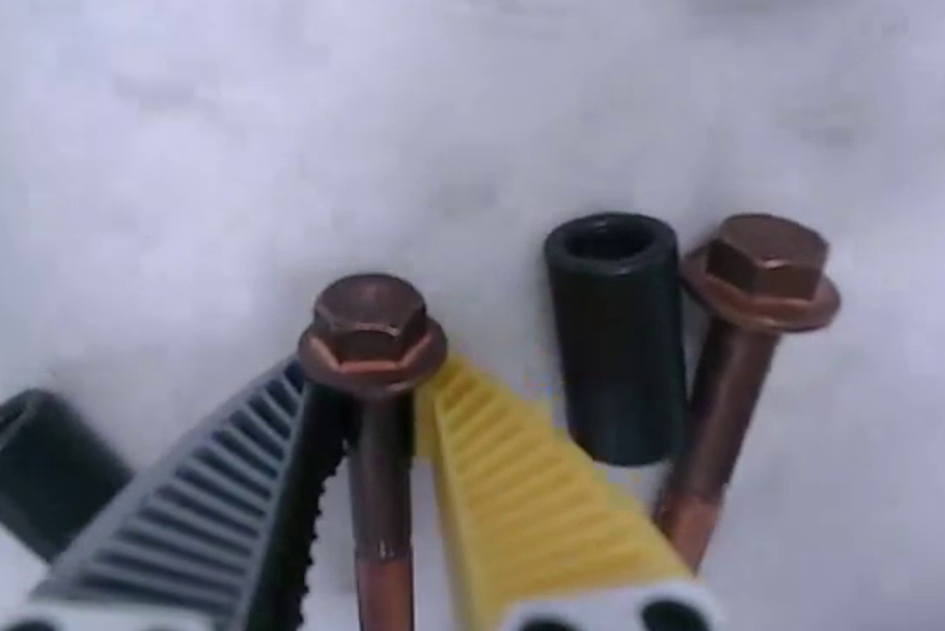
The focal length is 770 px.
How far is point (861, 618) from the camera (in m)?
0.144
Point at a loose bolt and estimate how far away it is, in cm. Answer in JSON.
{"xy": [746, 356], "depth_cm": 11.3}
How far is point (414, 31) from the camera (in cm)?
10.1
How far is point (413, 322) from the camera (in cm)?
9.9
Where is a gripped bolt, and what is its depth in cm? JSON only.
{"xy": [371, 337], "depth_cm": 9.8}
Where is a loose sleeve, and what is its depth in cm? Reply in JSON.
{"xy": [617, 337], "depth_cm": 10.6}
